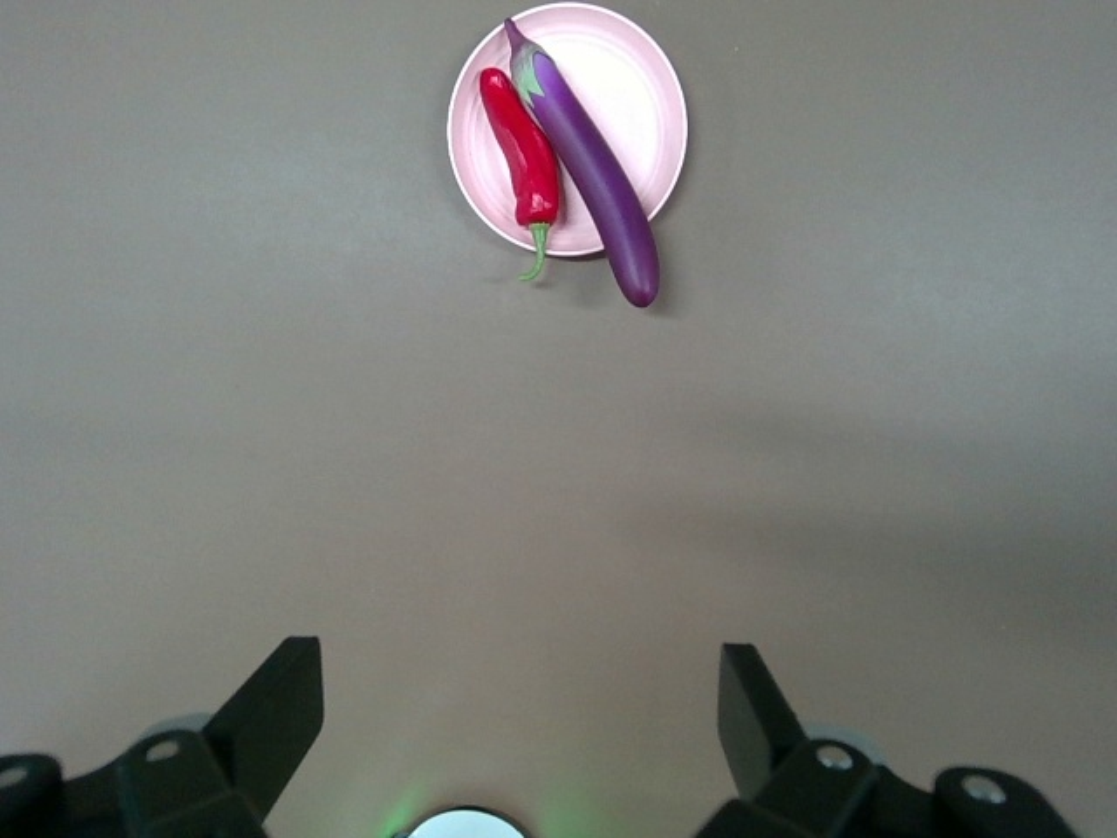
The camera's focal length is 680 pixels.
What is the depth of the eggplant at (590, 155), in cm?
54.7
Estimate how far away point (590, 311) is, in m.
0.610
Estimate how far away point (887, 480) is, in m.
0.623
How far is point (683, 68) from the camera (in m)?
0.571
